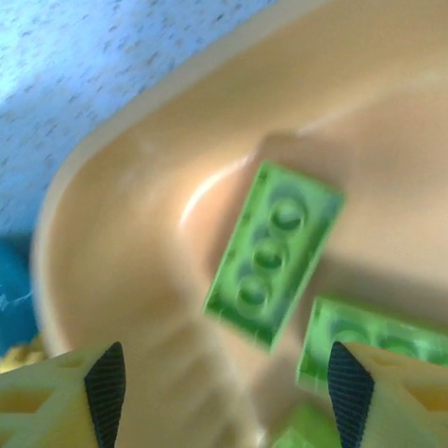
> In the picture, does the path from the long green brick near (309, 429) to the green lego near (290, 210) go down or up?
up
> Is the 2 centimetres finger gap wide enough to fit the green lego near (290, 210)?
no
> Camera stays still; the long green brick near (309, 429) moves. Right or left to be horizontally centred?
left
